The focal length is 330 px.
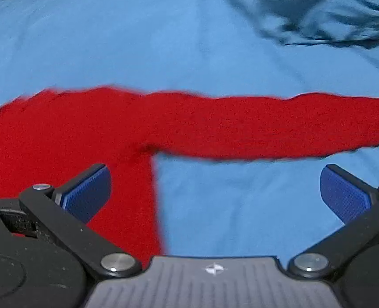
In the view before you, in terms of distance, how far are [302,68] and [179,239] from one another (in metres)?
0.363

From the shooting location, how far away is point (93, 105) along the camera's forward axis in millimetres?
578

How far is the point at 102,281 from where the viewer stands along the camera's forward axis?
6.3 centimetres

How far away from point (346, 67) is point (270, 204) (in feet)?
1.000

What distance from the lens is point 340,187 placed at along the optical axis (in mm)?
109

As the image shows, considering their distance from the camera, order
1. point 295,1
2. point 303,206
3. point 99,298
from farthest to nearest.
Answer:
point 295,1, point 303,206, point 99,298

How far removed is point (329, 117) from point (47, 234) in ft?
1.406

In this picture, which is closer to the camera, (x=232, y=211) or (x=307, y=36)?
(x=232, y=211)

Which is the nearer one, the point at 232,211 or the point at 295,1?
the point at 232,211

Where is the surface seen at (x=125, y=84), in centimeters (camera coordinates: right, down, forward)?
(-12.5, -13.3, 61.8)

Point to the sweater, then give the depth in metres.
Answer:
(42, 144), 0.526 metres

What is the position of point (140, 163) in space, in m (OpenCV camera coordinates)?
(-0.068, 0.014, 0.456)

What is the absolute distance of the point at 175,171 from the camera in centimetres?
44.1

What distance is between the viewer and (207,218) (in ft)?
1.260

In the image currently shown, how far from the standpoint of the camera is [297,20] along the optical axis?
1.853 ft

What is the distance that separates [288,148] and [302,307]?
381 mm

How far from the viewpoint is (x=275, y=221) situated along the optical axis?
35.7 cm

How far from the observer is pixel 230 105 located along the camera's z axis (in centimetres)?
49.3
